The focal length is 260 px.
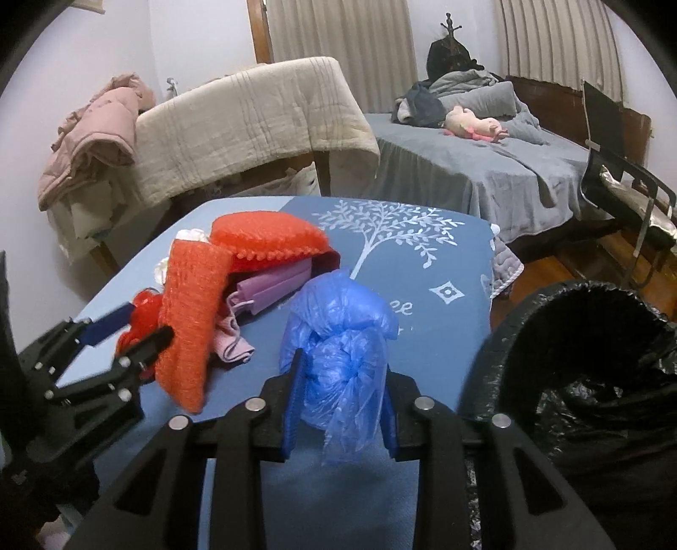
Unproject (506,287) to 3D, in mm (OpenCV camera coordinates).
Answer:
(267, -2, 352)

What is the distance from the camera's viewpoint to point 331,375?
11.3 cm

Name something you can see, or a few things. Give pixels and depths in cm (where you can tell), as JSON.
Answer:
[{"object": "black-lined bin", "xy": [593, 380]}, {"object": "bunched blue plastic bag", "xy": [338, 321], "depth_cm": 12.9}, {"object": "table", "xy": [140, 440], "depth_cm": 14.6}]

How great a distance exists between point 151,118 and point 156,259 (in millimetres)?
433

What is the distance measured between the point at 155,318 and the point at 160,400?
75mm

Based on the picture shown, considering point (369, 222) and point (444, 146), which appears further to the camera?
point (444, 146)

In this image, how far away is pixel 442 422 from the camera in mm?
66

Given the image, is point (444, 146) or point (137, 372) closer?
point (137, 372)

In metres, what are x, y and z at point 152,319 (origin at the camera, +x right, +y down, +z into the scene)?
(-0.166, 0.027, 0.189)

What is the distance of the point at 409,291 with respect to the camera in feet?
0.788

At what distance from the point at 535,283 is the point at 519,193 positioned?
1.349ft

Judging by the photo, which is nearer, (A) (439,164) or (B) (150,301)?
(B) (150,301)

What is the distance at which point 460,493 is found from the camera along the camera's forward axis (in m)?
0.041

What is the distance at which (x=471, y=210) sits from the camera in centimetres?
65.7

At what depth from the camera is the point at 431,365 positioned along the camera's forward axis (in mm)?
180

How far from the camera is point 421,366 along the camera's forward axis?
18.1 cm

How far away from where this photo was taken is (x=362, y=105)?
2.161 metres

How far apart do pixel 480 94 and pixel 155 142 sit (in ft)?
5.290
